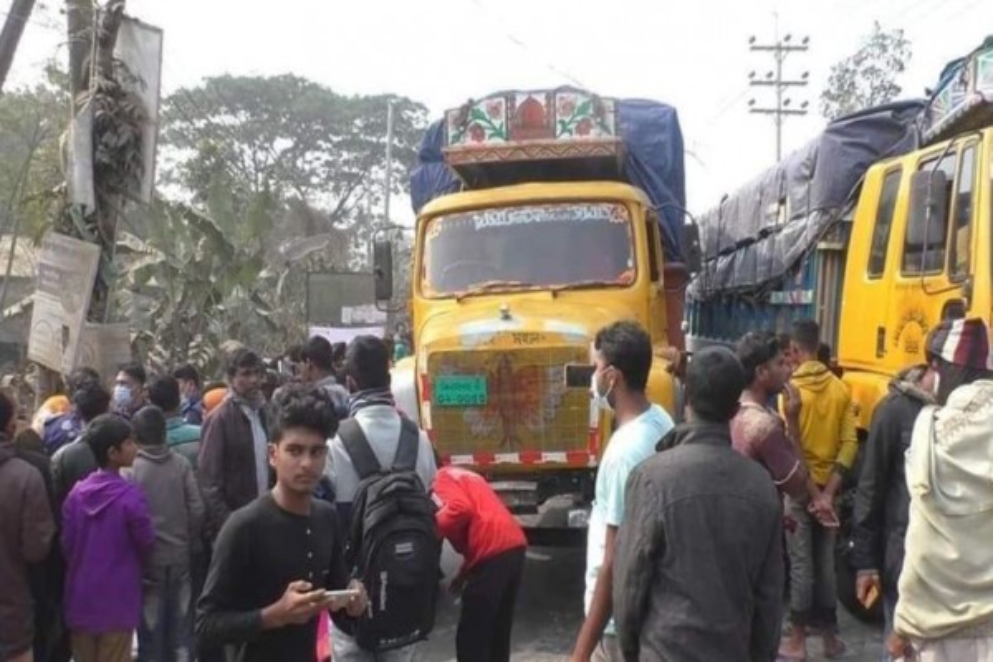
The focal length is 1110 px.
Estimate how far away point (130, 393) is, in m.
7.23
